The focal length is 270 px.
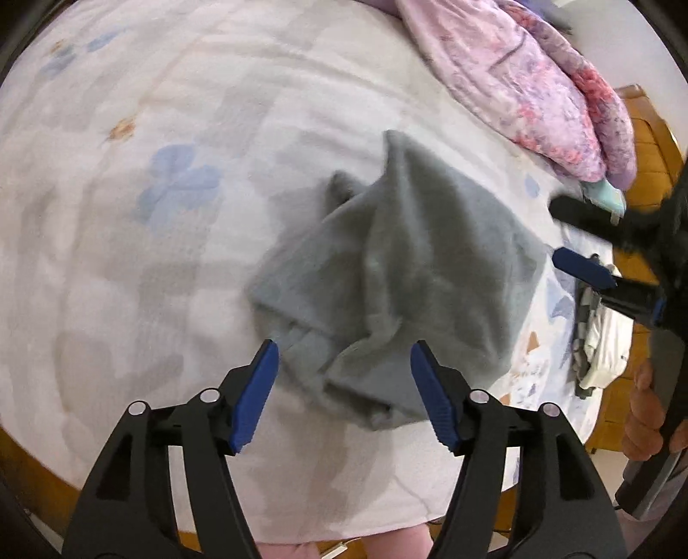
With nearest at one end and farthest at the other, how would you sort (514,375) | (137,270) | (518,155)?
1. (137,270)
2. (514,375)
3. (518,155)

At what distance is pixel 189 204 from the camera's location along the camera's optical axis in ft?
0.74

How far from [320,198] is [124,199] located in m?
0.22

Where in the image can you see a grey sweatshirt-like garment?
[400,274]

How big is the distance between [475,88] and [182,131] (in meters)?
0.49

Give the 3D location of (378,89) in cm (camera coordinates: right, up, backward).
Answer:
(5.1, 28.5, -32.5)

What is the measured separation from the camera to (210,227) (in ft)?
0.77

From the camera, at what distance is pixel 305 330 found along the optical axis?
0.26m

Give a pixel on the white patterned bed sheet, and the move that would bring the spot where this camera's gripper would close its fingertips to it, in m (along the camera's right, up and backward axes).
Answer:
(151,224), offset (-0.195, 0.089, -0.080)

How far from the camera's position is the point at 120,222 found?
7.75 inches

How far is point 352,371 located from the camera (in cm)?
24.3

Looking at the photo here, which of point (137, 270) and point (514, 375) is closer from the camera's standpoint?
point (137, 270)

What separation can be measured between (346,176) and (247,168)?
0.11m

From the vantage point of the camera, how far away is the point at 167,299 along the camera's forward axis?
215mm

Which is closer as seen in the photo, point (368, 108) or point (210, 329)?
point (210, 329)

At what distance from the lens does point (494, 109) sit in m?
0.37

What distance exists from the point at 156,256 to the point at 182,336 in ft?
0.27

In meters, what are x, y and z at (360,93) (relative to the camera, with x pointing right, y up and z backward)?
(0.023, 0.263, -0.312)

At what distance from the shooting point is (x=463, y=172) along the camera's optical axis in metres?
0.37
